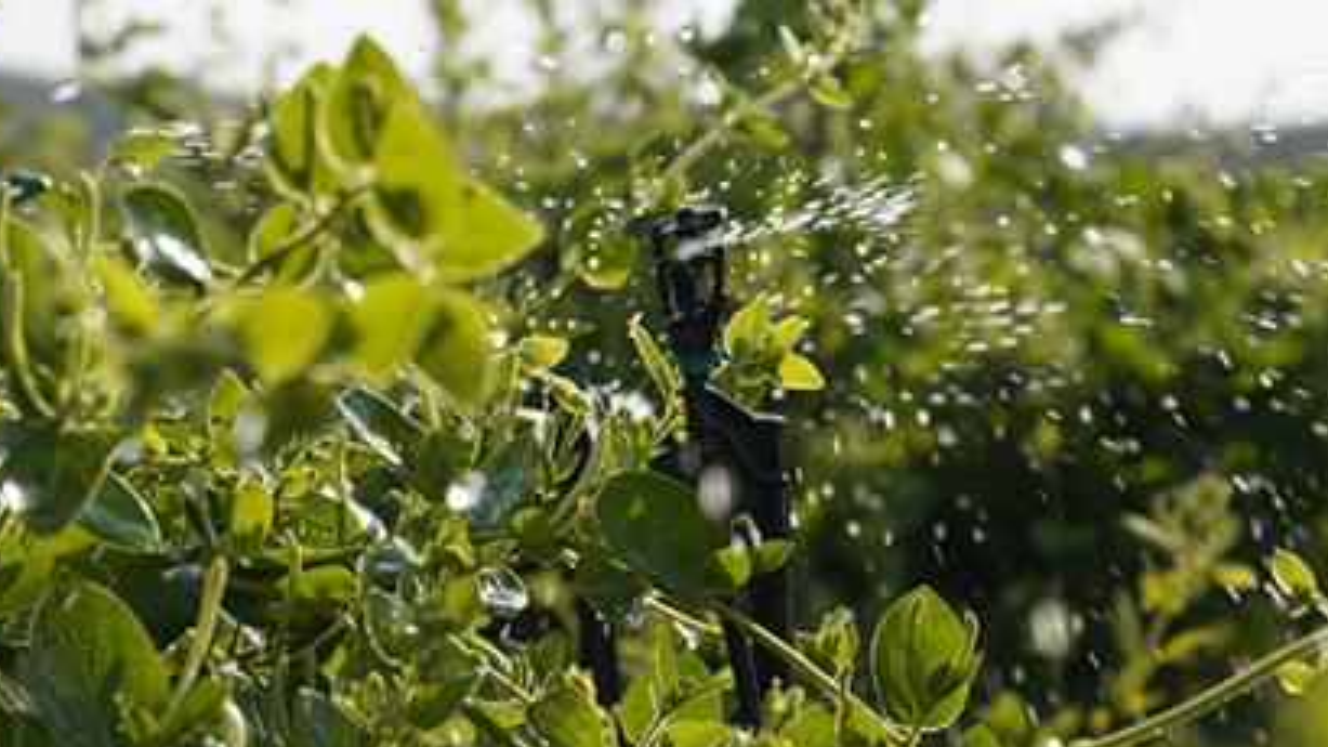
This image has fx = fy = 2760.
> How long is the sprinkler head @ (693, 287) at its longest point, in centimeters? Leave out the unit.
6.2
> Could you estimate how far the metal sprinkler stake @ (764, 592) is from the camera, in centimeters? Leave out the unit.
99.5
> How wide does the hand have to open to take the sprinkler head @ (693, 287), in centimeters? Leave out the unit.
2.5
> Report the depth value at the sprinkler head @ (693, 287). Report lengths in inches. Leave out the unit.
40.9
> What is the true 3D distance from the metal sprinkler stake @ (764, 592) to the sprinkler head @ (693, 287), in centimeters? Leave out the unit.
12.6
